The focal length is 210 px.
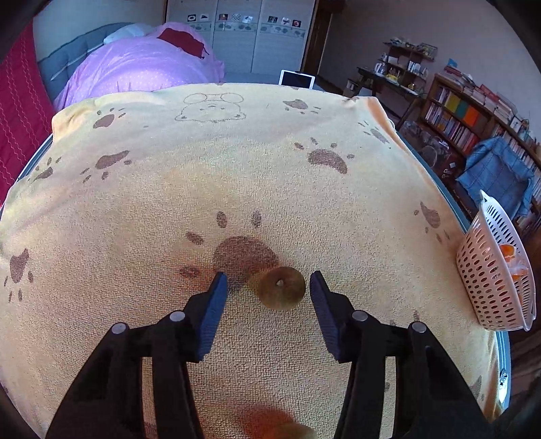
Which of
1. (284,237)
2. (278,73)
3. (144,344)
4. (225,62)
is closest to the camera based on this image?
(144,344)

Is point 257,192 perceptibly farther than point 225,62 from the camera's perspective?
No

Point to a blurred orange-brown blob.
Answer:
(291, 432)

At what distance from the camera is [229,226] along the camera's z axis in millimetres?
153

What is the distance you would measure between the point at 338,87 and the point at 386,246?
14.725ft

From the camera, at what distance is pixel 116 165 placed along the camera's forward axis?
16.2 cm

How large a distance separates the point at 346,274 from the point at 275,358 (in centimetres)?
7.9

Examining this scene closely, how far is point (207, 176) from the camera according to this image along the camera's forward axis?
0.173 metres

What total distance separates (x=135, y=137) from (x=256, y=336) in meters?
0.250

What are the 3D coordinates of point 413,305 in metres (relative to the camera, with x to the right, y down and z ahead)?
(0.122, 0.070, 0.134)

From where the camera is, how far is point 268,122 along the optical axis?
255 mm

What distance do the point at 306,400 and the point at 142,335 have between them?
0.320ft

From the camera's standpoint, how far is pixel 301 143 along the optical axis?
0.744 ft

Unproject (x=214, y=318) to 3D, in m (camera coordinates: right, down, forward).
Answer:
(-0.025, 0.045, 0.088)

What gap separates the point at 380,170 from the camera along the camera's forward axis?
0.752 feet

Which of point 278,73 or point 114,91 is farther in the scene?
point 278,73

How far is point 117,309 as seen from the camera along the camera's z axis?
10.1cm

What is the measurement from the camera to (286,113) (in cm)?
28.4
